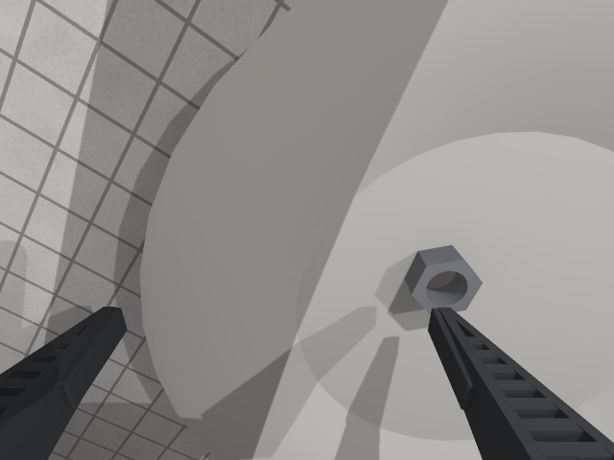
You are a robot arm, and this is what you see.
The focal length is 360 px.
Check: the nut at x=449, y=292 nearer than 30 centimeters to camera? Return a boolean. True
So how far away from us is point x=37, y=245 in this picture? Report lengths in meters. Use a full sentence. In camera coordinates, point x=37, y=245 has a depth of 0.126 meters.
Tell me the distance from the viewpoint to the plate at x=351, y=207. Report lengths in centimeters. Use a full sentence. The estimated depth of the plate at x=351, y=207 from the camera is 11.4 centimeters.
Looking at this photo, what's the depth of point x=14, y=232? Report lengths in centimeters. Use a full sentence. The range from the camera to point x=14, y=232 is 12.4 centimeters.
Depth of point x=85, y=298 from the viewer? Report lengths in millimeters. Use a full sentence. From the viewpoint of this photo, point x=85, y=298 is 135 millimeters away.
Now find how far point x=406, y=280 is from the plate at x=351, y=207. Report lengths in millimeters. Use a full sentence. The actual distance between the plate at x=351, y=207 and point x=406, y=280 is close to 32 millimeters.
